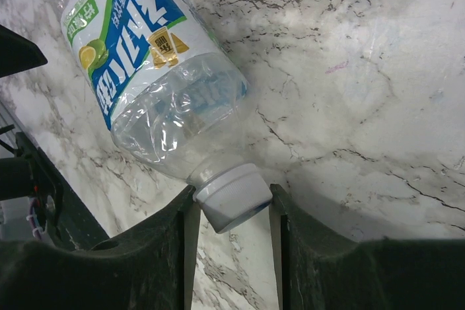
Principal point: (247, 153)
Operator: Give the position of the bottle in the camera frame (x right, y down, z forward), in cm.
Robot: (-3.1, -2.7, 11.3)
Operator: Using camera axes x right, y down, z forward, what displacement in cm would take the gripper's fingertips to the blue label?
Robot: (-3.7, -7.7, -3.0)
